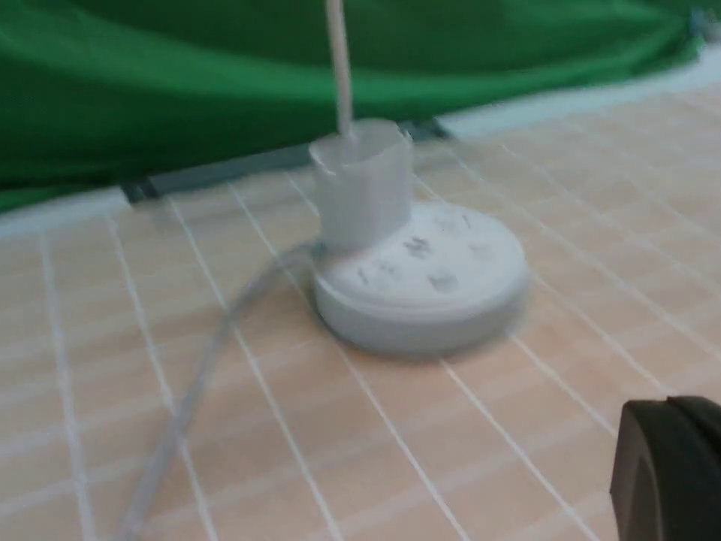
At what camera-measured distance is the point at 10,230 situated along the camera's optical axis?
0.520m

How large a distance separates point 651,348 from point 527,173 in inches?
8.60

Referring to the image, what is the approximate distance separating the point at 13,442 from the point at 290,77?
36.1cm

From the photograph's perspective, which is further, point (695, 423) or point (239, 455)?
point (239, 455)

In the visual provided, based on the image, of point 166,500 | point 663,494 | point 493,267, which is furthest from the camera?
point 493,267

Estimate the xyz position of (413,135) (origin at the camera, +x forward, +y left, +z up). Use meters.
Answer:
(0.617, -0.048, 0.123)

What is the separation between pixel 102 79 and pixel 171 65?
51mm

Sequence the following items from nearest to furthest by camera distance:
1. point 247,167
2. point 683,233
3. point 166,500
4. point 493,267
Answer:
point 166,500 < point 493,267 < point 683,233 < point 247,167

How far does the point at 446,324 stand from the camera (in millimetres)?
359

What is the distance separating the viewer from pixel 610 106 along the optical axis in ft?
2.166

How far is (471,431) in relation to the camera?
328 mm

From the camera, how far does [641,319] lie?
389mm

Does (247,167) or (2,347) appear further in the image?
(247,167)

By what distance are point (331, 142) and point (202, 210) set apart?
0.167m

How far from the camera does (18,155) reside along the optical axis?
53.4 centimetres

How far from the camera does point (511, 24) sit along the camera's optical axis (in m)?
0.654

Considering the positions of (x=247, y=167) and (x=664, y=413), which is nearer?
(x=664, y=413)

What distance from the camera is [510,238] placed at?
1.350 feet

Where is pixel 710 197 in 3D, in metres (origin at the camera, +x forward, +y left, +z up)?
(0.499, -0.265, 0.055)

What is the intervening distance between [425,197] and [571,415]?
0.234 metres

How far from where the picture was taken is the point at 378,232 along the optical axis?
40.0cm

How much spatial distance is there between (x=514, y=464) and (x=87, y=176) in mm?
417

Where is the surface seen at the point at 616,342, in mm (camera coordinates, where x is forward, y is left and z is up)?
(374, -144, -41)
